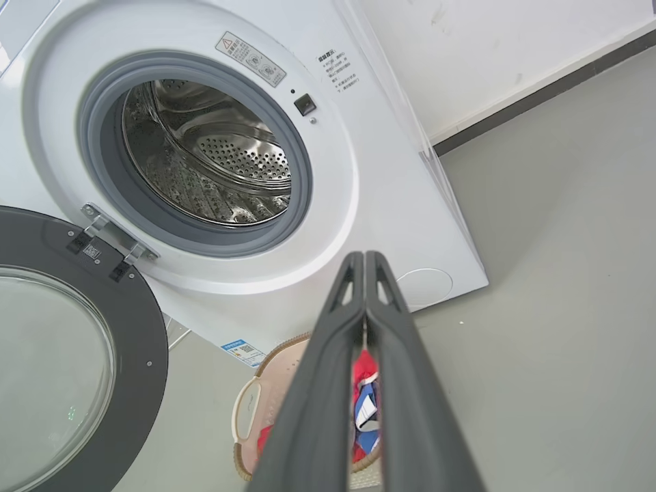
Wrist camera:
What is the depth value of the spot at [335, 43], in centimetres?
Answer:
That's 37.5 centimetres.
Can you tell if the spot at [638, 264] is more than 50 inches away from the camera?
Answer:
No
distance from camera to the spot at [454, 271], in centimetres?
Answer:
Roughly 60.2 centimetres from the viewpoint.
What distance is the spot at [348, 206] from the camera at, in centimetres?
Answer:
The spot at [348, 206] sits about 53.7 centimetres away.
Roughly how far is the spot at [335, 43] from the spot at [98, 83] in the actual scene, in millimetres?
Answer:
It comes to 311 millimetres.
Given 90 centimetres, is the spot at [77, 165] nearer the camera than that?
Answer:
Yes
